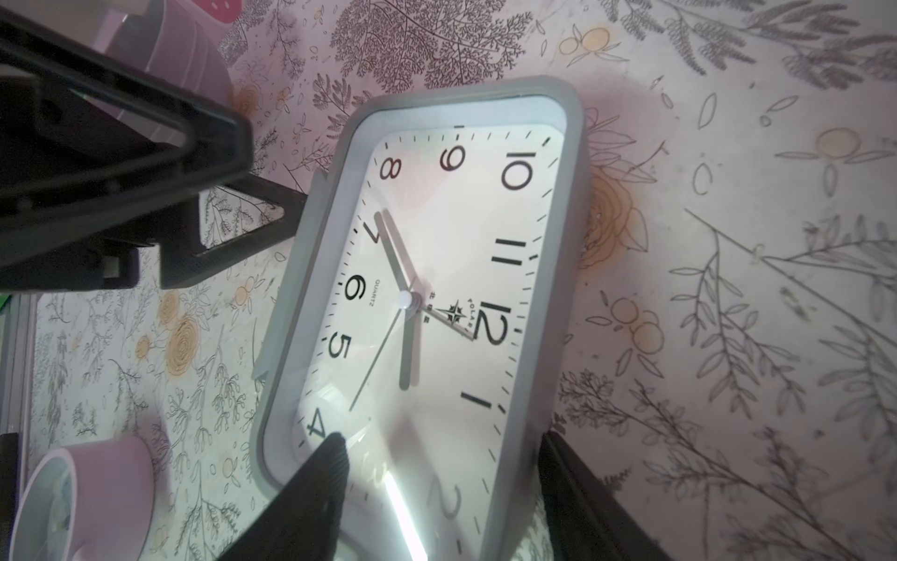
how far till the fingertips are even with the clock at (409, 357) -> 3.1 centimeters
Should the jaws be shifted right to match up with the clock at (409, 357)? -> No
